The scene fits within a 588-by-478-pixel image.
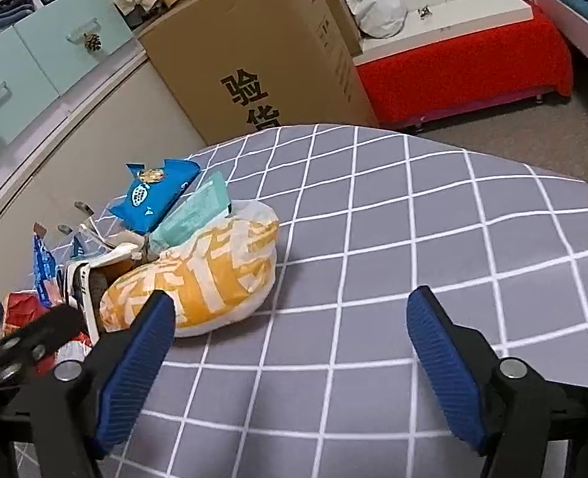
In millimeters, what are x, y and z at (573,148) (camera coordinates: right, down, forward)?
(921, -267, 987)

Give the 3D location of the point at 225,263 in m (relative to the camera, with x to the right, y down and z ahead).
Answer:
(-0.032, 0.012, 0.181)

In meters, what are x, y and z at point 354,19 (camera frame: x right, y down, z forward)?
(0.218, -0.774, 1.192)

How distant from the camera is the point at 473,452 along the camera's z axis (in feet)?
0.38

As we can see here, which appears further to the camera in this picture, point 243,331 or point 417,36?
point 417,36

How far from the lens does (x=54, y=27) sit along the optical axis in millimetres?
749

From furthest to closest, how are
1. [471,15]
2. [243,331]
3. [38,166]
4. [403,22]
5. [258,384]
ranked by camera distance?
[403,22] → [471,15] → [38,166] → [243,331] → [258,384]

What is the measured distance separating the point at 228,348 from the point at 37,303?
17.5 cm

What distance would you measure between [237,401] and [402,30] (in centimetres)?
137.1

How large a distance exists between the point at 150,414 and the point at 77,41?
102.5cm

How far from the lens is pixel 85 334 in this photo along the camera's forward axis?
0.780 feet

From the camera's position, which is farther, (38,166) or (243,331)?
(38,166)

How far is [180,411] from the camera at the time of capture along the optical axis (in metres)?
0.19

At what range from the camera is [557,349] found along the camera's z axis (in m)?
0.12

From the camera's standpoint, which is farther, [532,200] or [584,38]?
[584,38]

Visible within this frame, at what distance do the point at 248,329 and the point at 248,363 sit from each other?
0.070ft

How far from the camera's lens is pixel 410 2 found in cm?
127.7

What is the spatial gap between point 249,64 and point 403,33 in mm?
626

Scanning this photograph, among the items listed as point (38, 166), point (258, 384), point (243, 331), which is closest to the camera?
point (258, 384)

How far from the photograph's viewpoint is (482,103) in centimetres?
120.6

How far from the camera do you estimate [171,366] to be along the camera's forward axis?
0.21 meters

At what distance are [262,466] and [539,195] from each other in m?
0.19

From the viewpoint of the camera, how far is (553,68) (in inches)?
40.06
